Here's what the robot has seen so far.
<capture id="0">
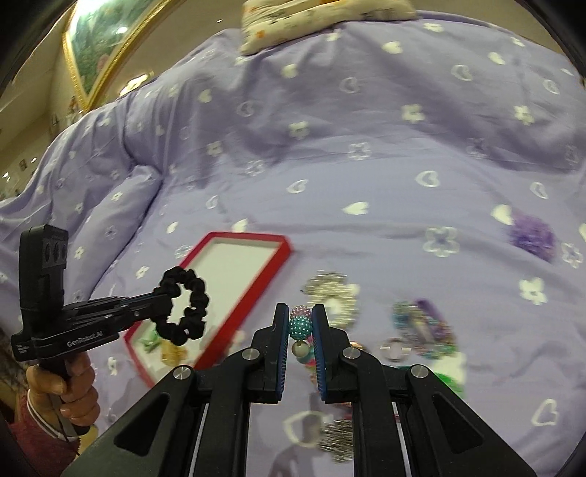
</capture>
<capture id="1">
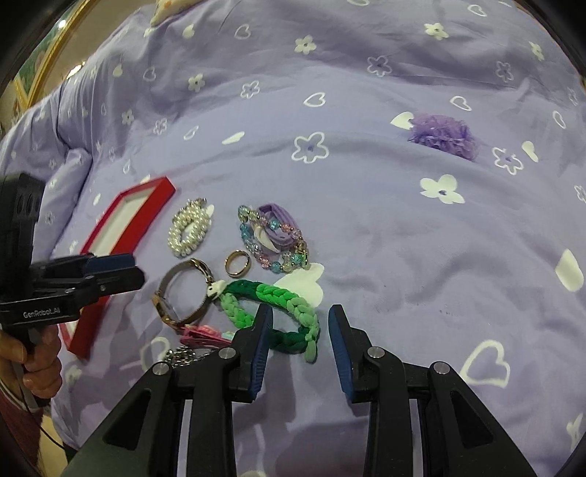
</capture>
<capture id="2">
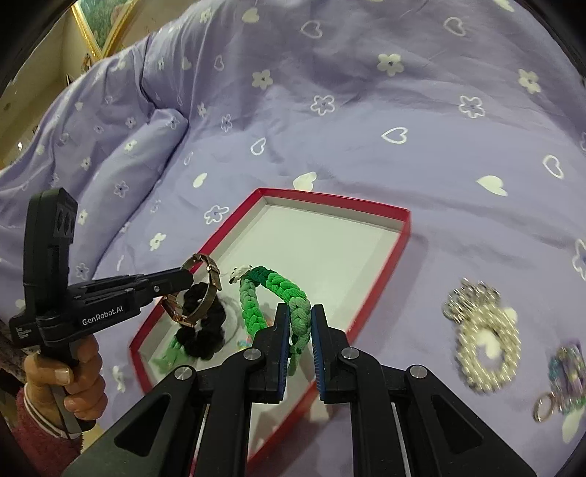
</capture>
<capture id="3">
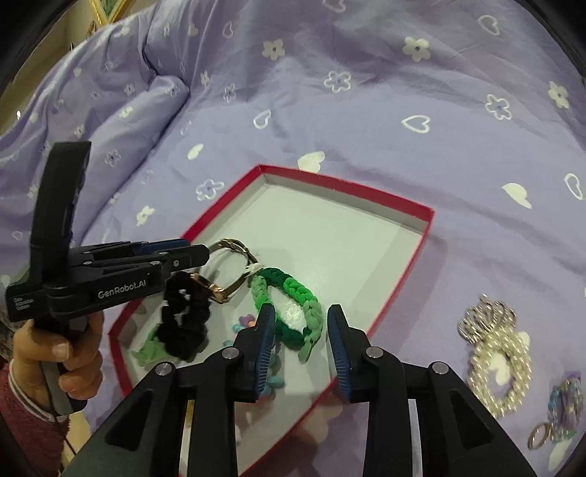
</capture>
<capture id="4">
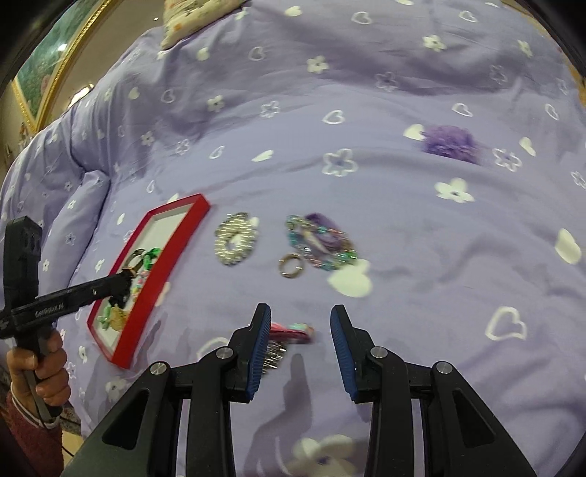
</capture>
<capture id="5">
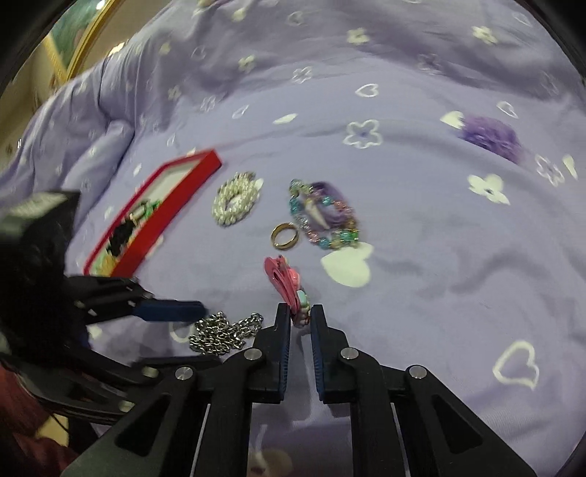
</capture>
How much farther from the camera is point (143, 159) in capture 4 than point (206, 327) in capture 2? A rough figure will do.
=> 0.30 m
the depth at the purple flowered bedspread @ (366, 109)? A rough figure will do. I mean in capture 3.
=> 0.25 m
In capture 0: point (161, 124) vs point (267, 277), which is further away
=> point (161, 124)
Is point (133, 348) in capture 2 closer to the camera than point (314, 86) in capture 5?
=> yes
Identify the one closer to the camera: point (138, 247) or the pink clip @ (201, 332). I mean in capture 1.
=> the pink clip @ (201, 332)
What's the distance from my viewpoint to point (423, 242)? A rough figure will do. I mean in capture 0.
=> 0.25 m
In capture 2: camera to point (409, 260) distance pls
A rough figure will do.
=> 0.18 m
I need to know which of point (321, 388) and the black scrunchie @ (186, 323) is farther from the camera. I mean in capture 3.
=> the black scrunchie @ (186, 323)
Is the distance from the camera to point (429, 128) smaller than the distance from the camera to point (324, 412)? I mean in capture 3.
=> no
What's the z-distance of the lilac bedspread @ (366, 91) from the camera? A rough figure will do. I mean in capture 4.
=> 0.33 m
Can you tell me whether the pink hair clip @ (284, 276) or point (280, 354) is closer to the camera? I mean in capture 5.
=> point (280, 354)
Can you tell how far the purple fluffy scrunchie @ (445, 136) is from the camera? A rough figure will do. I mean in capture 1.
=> 0.17 m
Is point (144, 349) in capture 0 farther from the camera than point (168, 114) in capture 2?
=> no
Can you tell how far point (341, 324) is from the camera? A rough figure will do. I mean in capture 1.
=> 0.10 m
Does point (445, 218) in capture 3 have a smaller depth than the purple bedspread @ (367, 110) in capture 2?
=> yes
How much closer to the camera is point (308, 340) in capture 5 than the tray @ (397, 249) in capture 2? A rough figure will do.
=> 0.04 m
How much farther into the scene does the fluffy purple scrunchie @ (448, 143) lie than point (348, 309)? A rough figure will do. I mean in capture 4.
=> 0.03 m
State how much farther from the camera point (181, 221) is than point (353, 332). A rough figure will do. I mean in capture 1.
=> 0.14 m
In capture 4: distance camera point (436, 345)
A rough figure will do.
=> 0.12 m
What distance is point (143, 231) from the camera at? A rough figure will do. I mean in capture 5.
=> 0.24 m
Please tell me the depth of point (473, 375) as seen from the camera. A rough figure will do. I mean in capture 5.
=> 0.08 m
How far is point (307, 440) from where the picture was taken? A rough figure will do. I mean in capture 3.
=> 0.11 m
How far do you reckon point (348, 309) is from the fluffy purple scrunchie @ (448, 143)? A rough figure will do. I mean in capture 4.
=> 0.22 m
